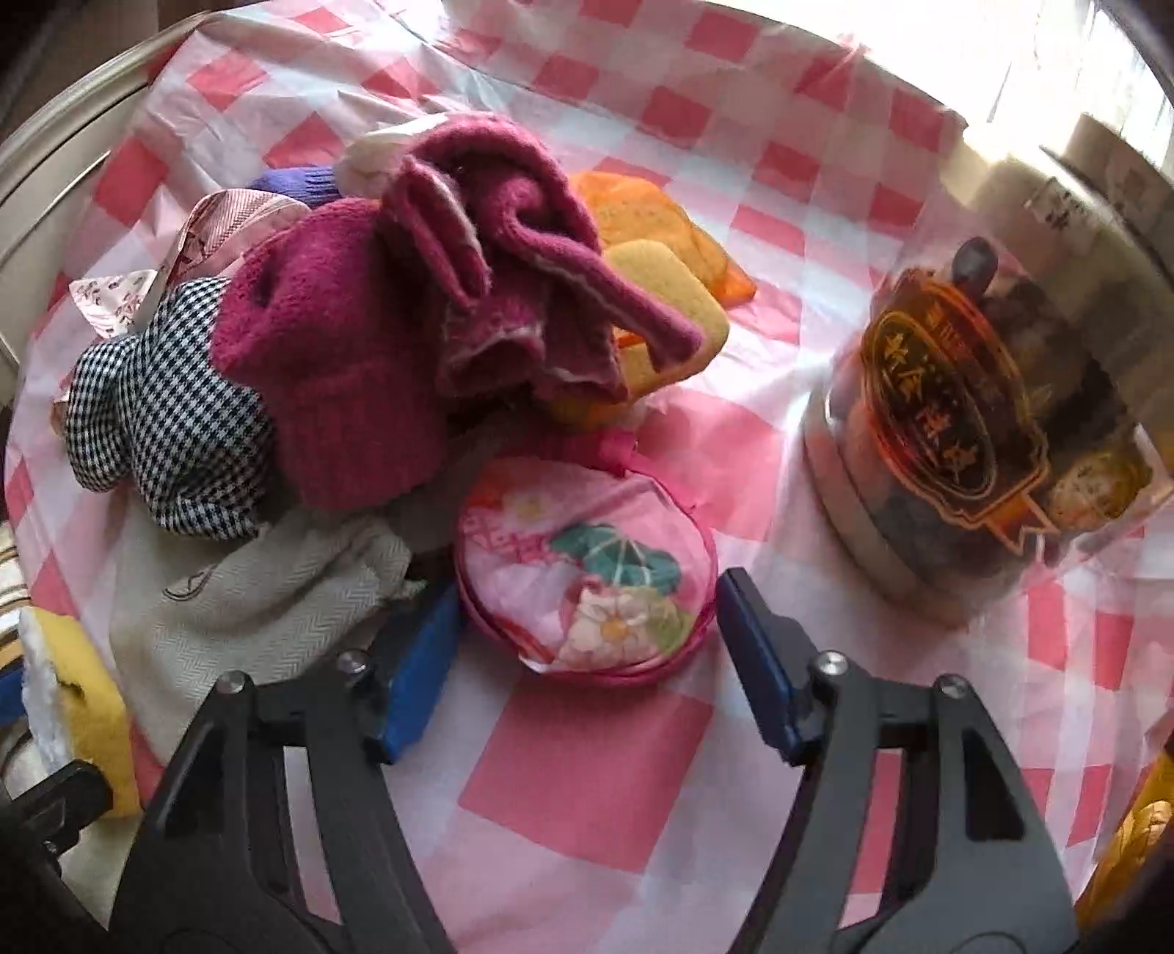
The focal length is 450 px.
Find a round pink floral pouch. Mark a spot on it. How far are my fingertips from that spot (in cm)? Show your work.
Where the fingertips would meet: pixel (597, 583), depth: about 12.9 cm
Round pink floral pouch: pixel (588, 580), depth: about 10.3 cm
Ahead = object depth - fingertip depth = 10.3 - 12.9 = -2.6 cm
Right of the fingertips: about -0.2 cm
Down from the fingertips: about -0.8 cm
Straight-line distance = sqrt(ahead^2 + right^2 + down^2) = sqrt((-2.6)^2 + (-0.2)^2 + (-0.8)^2) = 2.7 cm
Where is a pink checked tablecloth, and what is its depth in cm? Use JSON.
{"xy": [588, 778], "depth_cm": 9.6}
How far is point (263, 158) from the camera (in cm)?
20.1
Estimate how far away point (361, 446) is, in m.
0.088
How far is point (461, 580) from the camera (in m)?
0.106
